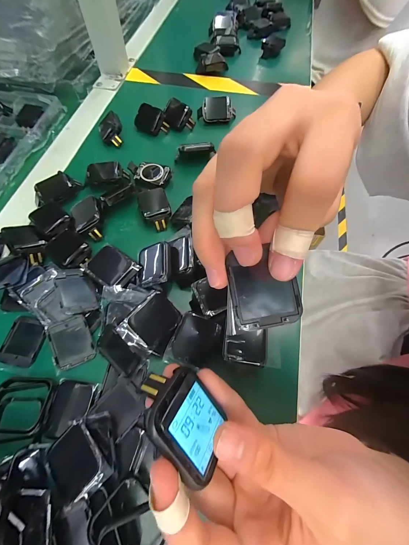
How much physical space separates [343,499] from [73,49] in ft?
1.932

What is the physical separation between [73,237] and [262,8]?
595 mm

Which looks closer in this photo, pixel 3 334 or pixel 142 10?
pixel 3 334

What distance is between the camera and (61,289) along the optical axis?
0.197 meters

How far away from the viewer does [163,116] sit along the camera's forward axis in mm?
311

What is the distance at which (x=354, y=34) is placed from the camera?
23.39 inches

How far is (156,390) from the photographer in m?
0.111

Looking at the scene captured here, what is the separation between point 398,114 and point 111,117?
31.6cm

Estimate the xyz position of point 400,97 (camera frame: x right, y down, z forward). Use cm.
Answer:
(17.4, -15.8, 21.5)

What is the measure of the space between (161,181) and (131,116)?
5.94 inches

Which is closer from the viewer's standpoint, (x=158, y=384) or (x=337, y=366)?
(x=158, y=384)

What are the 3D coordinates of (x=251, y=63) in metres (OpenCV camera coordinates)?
(0.083, -0.378, 0.419)

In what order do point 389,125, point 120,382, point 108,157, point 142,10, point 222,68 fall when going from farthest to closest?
point 142,10
point 222,68
point 108,157
point 389,125
point 120,382

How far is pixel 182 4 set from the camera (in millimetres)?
522

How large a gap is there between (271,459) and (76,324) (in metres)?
0.172

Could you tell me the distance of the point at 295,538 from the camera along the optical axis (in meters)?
0.105

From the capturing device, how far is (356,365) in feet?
1.042

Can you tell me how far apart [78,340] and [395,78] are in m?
0.366

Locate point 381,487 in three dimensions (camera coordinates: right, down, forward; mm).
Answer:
(75, 91, 106)

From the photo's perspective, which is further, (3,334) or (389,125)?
(389,125)

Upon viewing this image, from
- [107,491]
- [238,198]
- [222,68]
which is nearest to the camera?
[238,198]

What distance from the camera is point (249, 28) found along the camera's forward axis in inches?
17.37

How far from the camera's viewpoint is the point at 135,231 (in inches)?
10.00
